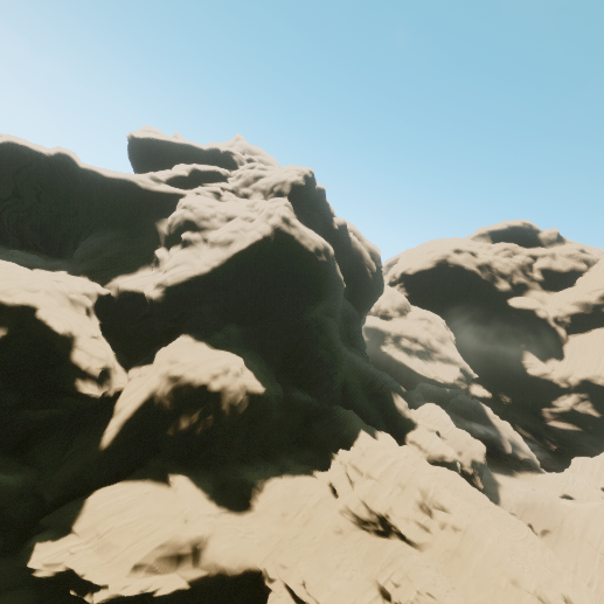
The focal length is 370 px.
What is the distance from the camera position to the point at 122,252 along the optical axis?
40.1 metres

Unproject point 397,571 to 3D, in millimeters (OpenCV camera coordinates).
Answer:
(5553, 15647, 20596)

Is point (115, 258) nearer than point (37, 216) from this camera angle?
Yes

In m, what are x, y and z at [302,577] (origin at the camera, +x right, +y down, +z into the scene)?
(0.01, 15.26, 19.68)

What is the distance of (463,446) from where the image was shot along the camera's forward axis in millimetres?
64861

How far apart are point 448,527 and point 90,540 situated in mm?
22304

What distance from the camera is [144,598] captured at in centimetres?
1817

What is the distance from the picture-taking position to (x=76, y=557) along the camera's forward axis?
18.7 m

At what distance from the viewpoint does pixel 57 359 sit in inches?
992

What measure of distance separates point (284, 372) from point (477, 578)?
23844 mm

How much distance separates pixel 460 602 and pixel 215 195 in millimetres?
47439

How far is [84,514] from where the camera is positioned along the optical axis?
68.7 feet

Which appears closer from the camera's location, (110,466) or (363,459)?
(110,466)

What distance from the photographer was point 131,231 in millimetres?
43696

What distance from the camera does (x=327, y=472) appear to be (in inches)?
1130

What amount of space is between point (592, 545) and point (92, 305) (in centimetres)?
6707

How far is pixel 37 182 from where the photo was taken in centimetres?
4246

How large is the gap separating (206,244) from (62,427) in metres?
21.8

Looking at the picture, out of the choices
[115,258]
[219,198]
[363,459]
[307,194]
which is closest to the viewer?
[363,459]

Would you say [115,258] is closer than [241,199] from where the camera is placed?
Yes

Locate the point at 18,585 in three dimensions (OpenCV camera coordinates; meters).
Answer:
(-15.00, 15.04, 18.93)

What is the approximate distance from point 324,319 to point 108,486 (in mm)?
29469

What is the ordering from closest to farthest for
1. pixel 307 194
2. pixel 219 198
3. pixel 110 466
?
pixel 110 466 → pixel 219 198 → pixel 307 194
